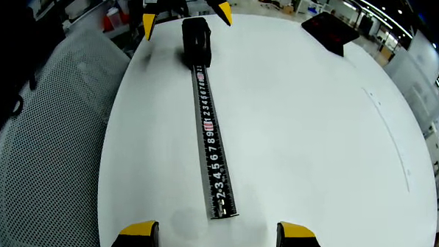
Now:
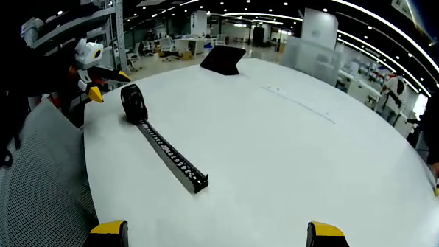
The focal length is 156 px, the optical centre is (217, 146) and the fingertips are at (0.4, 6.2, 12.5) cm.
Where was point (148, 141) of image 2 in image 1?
[194, 100]
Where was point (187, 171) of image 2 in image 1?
[218, 184]
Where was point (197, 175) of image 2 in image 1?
[227, 199]
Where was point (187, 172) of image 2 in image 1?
[217, 187]
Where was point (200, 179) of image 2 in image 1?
[227, 207]
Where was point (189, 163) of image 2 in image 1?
[227, 173]
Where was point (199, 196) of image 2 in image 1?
[216, 224]
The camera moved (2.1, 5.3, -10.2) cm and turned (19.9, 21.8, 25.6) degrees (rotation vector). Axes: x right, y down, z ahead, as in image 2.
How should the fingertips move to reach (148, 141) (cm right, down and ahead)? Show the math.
In image 1: (194, 100)
Lens distortion: small
Without the rotation = (194, 100) rotated by (-19.9, -21.8, -25.6) degrees = (121, 182)
Shift in y = 182 - 141 = 41 px
Pixels from centre = 182 - 146 = 36 px
Depth = (focal length * move down - pixels from centre * move ahead) / shift = (156 * 5.3 - 36 * (-10.2)) / 41 = (826.8 - (-367.2)) / 41 = 1194 / 41 = 29.1 cm
Right of the camera ~ -13.8 cm
Down from the camera ~ -1.0 cm
Offset = (right, down, depth) - fingertips = (-13.8, -1.0, 29.1) - (0.4, 6.2, 12.5) = (-14.2, -7.2, 16.6) cm
Would the fingertips close on that exact spot? no
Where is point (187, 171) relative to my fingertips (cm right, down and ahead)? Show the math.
In image 1: (218, 184)
Lens distortion: small
Without the rotation = (218, 184) rotated by (-19.9, -21.8, -25.6) degrees = (187, 262)
Shift in y = 262 - 171 = 91 px
Pixels from centre = 262 - 146 = 116 px
Depth = (focal length * move down - pixels from centre * move ahead) / shift = (156 * 5.3 - 116 * (-10.2)) / 91 = (826.8 - (-1183.2)) / 91 = 2010 / 91 = 22.1 cm
Right of the camera = (x - centre x) * depth / focal length = (187 - 217) * 22.1 / 156 = -4.2 cm
Down from the camera = (y - centre y) * depth / focal length = (171 - 146) * 22.1 / 156 = 3.5 cm
Offset = (right, down, depth) - fingertips = (-4.2, 3.5, 22.1) - (0.4, 6.2, 12.5) = (-4.6, -2.7, 9.6) cm
Would the fingertips close on that exact spot? no
